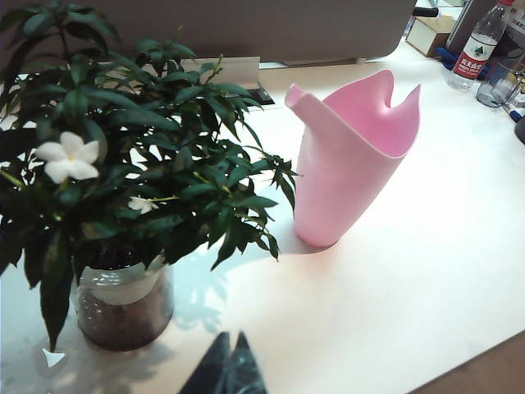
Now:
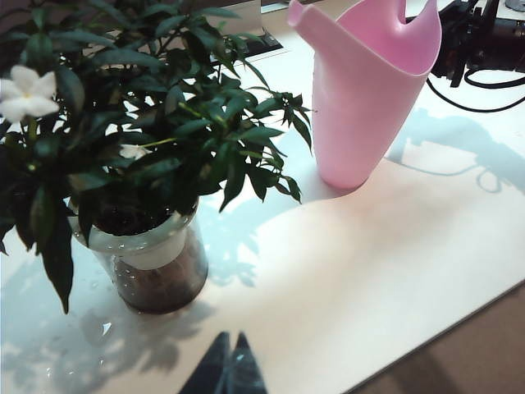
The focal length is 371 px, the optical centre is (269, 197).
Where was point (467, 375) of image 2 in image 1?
out of view
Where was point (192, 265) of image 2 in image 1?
[159, 305]
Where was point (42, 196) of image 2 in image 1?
[57, 242]
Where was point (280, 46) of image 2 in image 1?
[272, 102]
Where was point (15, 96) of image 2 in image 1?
[60, 158]
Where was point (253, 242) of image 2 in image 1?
[222, 288]
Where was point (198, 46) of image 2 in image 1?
[210, 113]
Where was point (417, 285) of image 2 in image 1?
[374, 351]
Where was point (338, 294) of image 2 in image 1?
[298, 351]
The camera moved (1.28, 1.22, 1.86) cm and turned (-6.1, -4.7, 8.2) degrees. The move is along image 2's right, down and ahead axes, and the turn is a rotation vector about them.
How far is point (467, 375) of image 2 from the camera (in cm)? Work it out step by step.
Match in image 1: out of view, so can't triangulate
Depth ≈ 38.0 cm
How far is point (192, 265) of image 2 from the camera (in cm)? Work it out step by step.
Match in image 1: (159, 305)
Lens distortion: small
With the camera's turn undone = (159, 305) rotated by (6.1, 4.7, -8.2) degrees = (207, 273)
Parallax in x = 207 − 192 = 15 px
Pixels from centre = 207 − 269 = -62 px
Depth = (focal length × move right − pixels from centre × move ahead) ÷ parallax = (371 × 1.28 − (-62) × 1.86) ÷ 15 = (474.88 − (-115.32)) ÷ 15 = 590.2 ÷ 15 = 39.3 cm
